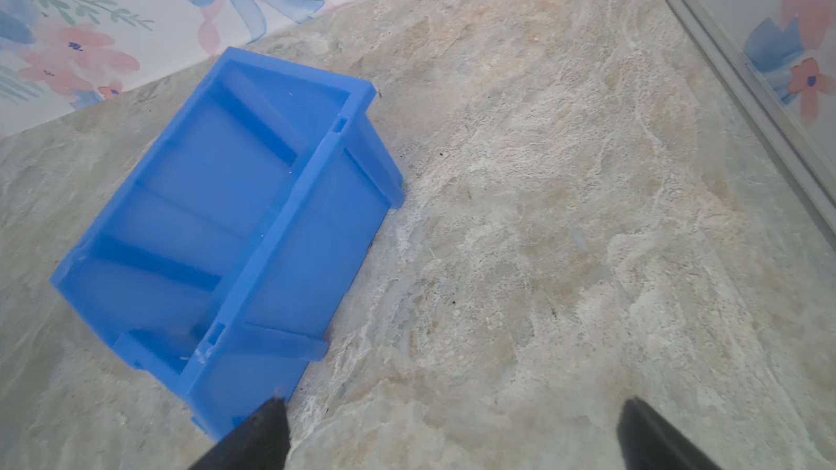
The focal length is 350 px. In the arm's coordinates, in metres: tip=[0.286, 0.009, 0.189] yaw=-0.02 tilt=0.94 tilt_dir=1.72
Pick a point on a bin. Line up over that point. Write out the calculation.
Bin: at (310, 230)
Going straight down, the gripper lands at: (510, 406)
Offset right in the image ~ -0.119 m
Offset up in the image ~ 0.102 m
Image right, in the arm's axes = (cos(yaw), sin(yaw)) = (cos(-0.02), sin(-0.02)) = (1.000, -0.020)
Image up, in the arm's axes = (-sin(yaw), cos(yaw)) = (0.020, 1.000)
Move = offset right * image right + offset up * image up = -0.119 * (1.000, -0.020) + 0.102 * (0.020, 1.000) = (-0.117, 0.104) m
Target = tip + move = (0.286, 0.009) + (-0.117, 0.104) = (0.169, 0.113) m
Length of the move = sqrt((-0.117)**2 + 0.104**2) = 0.157 m
Lined up before the move (within 0.02 m)? 0.157 >= 0.02, so no
